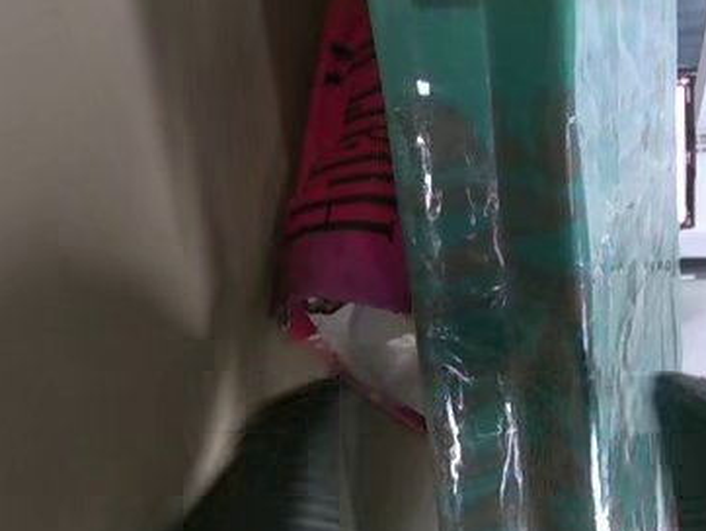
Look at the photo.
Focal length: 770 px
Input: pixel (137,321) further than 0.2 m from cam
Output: Nope
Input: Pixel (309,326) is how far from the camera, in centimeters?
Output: Looks like 10.1 cm.
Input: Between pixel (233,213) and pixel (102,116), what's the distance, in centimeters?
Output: About 2.4 cm apart.
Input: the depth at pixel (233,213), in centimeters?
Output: About 9.8 cm from the camera.
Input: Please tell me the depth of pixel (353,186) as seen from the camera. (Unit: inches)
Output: 3.9 in, roughly.
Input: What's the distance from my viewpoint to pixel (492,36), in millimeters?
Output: That's 76 mm.
